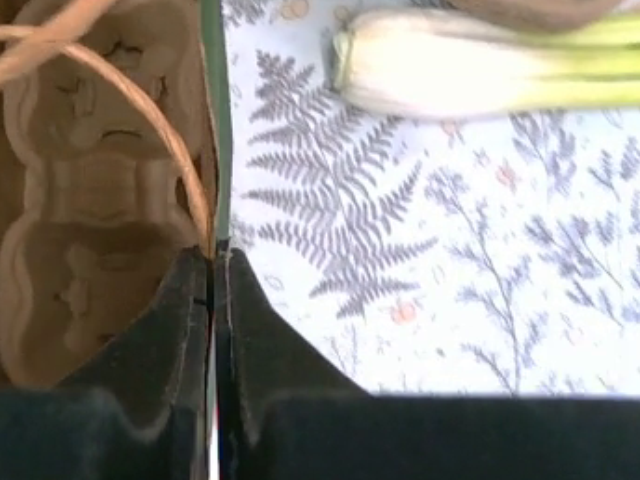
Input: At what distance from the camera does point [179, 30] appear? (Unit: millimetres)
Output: 341 millimetres.
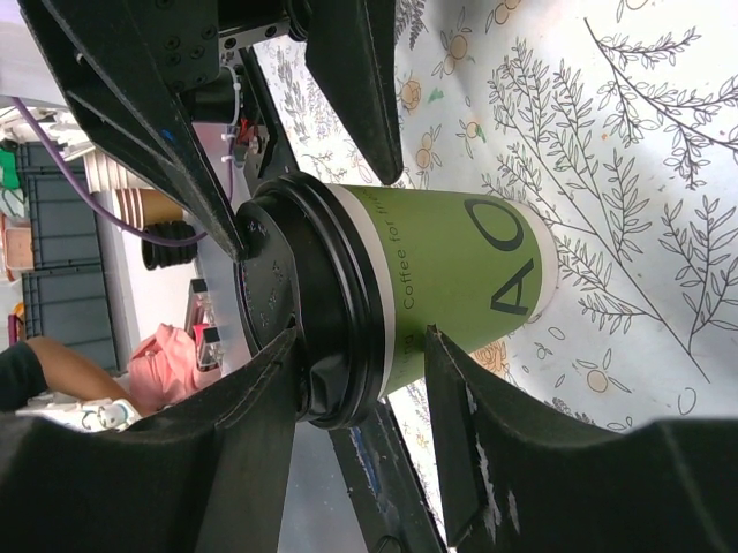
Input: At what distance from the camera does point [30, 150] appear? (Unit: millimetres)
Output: 2511 millimetres.
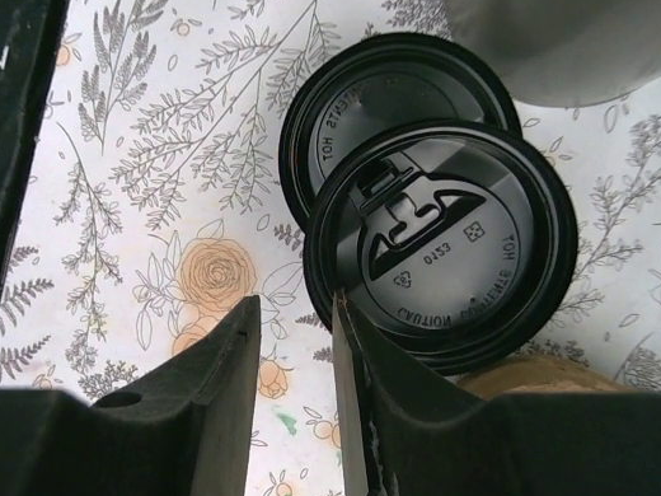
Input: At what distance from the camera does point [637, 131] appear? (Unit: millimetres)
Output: 217 millimetres.
